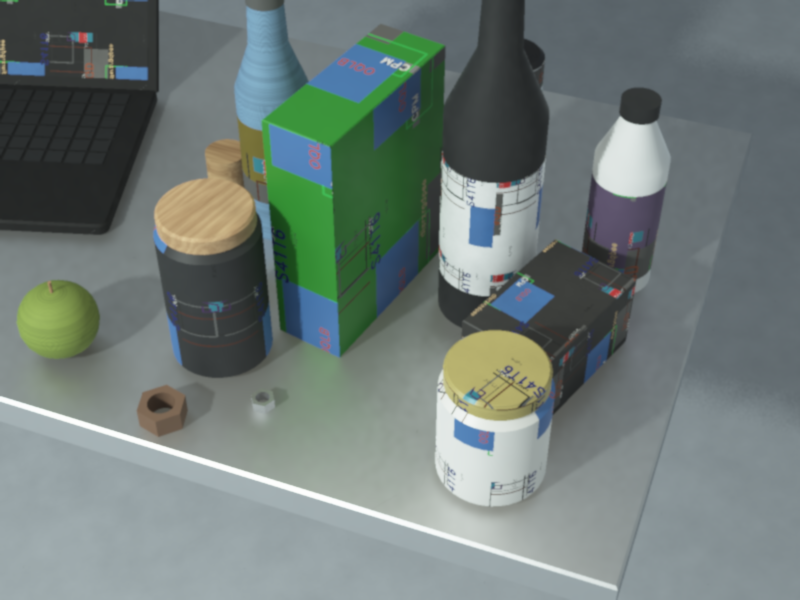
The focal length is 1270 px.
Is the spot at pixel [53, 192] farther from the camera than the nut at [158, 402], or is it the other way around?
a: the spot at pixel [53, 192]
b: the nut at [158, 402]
a
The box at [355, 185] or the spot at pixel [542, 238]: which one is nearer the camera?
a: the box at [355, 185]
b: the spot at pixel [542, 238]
a
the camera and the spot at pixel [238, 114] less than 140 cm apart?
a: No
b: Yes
b
